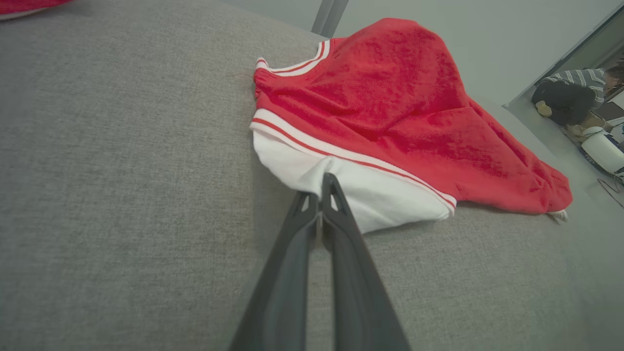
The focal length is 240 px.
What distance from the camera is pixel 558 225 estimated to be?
0.263 meters

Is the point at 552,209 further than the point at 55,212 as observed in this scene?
Yes

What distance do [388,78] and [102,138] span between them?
0.670 feet

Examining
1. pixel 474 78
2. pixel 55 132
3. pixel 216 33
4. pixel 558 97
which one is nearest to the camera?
pixel 55 132

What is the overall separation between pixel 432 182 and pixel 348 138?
0.263ft

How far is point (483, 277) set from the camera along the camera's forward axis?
17.4cm

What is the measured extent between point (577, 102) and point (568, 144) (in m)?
0.399

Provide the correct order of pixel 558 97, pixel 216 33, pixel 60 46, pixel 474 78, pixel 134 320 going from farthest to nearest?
pixel 558 97, pixel 474 78, pixel 216 33, pixel 60 46, pixel 134 320

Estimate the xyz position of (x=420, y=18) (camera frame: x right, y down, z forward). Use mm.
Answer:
(292, -406, 635)

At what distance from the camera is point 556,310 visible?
0.625 feet

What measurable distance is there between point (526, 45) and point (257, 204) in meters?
1.053

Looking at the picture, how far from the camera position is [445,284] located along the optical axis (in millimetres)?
158

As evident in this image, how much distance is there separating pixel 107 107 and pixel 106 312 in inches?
4.35

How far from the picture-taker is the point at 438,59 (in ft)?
0.679

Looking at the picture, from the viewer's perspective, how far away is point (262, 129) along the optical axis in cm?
16.4

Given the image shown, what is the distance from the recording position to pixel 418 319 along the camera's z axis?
0.138m

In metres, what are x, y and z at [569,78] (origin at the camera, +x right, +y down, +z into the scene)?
(2.374, -0.827, 2.082)

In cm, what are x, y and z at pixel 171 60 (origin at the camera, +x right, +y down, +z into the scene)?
(-10.8, -8.2, 17.8)

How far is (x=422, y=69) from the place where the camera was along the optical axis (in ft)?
0.680

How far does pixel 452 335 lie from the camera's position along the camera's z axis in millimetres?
141

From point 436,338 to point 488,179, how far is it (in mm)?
160

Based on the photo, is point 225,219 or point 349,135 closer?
point 225,219

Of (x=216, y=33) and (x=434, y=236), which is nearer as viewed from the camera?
(x=434, y=236)
